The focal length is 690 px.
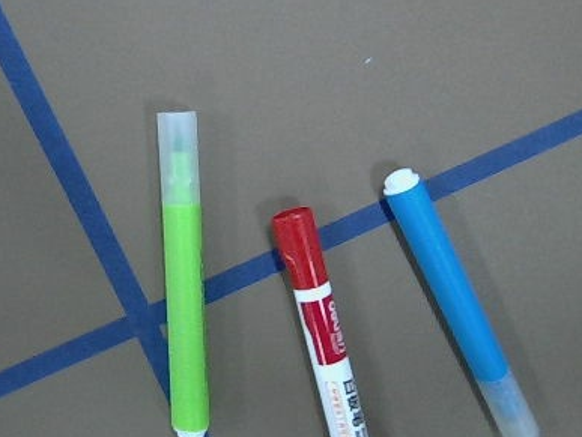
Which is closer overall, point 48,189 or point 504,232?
point 48,189

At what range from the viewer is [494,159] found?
0.297 meters

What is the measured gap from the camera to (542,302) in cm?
31.3

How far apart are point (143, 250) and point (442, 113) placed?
13.4 centimetres

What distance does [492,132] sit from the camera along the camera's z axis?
0.295 meters

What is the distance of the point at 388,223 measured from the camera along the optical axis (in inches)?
11.57

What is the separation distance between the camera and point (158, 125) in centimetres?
26.4

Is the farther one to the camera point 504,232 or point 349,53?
point 504,232

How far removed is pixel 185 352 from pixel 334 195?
0.087m

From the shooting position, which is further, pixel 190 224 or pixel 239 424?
pixel 239 424

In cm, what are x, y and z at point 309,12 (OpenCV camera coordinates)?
(0.7, -8.1, 27.2)

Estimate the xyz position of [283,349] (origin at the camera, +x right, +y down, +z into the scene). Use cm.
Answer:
(-0.3, 5.5, 29.5)

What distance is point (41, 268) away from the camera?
0.884 feet

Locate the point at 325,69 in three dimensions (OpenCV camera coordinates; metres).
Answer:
(0.014, -0.059, 0.277)

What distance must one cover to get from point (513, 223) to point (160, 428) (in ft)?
0.568

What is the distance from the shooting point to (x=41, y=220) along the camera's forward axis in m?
0.266

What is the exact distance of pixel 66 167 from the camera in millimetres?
264

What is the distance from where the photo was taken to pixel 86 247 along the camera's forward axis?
0.271m

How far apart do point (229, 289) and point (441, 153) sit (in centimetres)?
10.4

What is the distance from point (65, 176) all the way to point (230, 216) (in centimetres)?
6.7

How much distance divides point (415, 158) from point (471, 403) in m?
0.113
